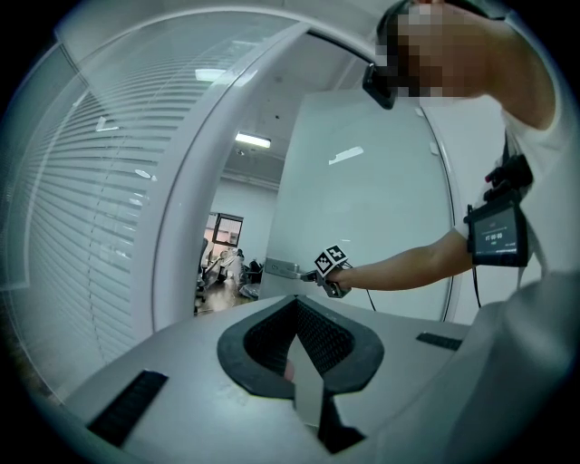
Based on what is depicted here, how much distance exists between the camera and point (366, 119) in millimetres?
605

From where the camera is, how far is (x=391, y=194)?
50.5cm

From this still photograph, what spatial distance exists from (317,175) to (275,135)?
2528 mm

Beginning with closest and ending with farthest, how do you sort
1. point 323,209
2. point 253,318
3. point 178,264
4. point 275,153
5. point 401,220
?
point 253,318 < point 178,264 < point 401,220 < point 323,209 < point 275,153

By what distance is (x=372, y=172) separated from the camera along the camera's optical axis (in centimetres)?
55.5

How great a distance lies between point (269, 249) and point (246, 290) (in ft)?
5.85

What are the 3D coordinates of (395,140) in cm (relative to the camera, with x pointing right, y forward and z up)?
(53.6, 52.4, 46.5)

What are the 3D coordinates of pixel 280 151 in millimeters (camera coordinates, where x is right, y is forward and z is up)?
(-238, 2861, 1794)

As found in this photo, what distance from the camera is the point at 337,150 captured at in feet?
2.12

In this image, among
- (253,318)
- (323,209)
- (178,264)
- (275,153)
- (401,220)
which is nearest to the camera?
(253,318)

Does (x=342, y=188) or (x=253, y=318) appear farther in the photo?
(x=342, y=188)

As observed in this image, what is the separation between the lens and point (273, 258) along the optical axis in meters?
0.68

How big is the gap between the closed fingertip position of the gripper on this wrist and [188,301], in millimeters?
145

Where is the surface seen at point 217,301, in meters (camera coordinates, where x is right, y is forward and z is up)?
(-1.353, 2.200, -1.319)

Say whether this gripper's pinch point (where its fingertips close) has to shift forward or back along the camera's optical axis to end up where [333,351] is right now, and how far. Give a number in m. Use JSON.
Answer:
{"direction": "back", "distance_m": 0.047}

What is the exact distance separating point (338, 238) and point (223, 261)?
2.86 metres

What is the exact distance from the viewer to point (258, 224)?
11.717 ft

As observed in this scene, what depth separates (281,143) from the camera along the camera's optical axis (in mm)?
2673

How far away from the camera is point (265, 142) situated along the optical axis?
2.03 meters

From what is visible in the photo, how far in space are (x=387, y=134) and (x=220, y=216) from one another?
13.467 feet

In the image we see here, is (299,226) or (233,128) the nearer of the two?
(233,128)

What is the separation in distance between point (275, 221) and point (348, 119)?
75.3 cm

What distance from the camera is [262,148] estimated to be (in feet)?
8.65

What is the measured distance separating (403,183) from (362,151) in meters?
0.26

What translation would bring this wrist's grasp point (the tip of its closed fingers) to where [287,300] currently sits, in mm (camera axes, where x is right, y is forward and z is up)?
(-10, -12, 0)

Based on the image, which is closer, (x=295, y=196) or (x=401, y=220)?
(x=401, y=220)

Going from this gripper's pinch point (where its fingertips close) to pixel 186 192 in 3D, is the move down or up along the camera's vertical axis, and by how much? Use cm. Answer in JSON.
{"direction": "up", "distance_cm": 10.0}
